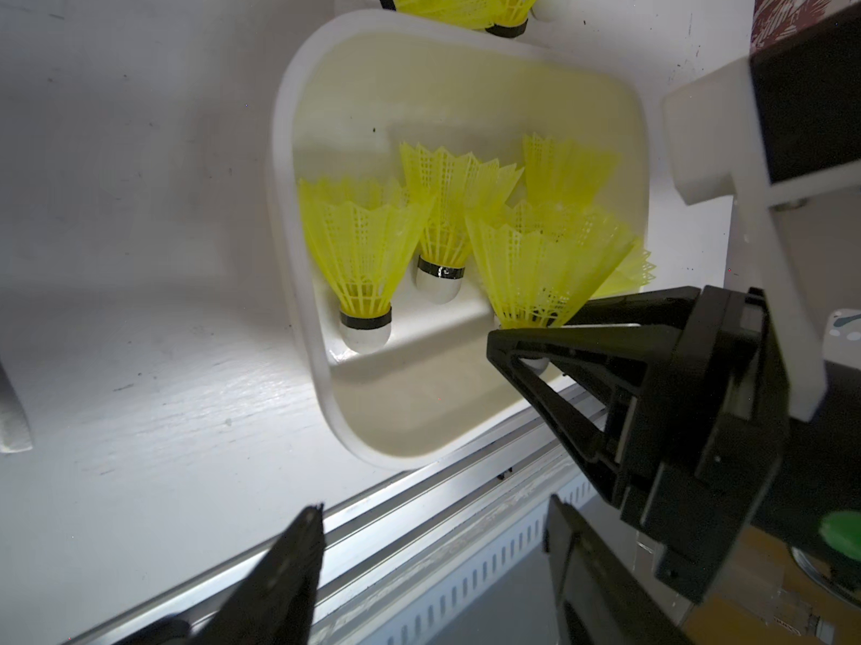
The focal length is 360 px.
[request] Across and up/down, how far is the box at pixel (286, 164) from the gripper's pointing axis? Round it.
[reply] left by 5 cm; up by 8 cm
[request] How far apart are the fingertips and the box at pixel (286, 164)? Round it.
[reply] 10 cm
